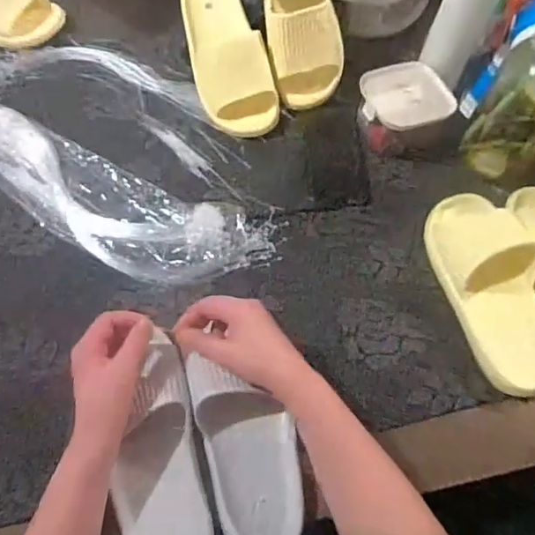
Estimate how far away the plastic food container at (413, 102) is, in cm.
71.8
